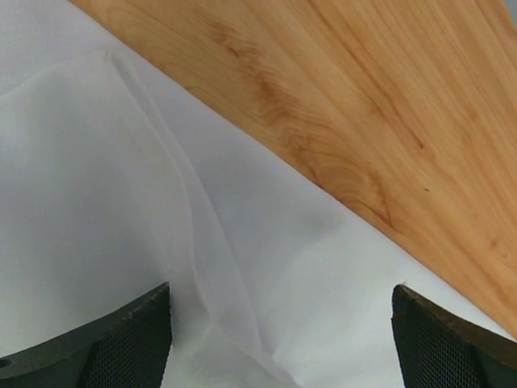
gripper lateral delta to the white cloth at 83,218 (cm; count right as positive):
-7.0
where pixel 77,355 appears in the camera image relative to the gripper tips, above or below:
below
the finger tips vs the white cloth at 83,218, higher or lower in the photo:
lower
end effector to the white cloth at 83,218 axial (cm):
1.4
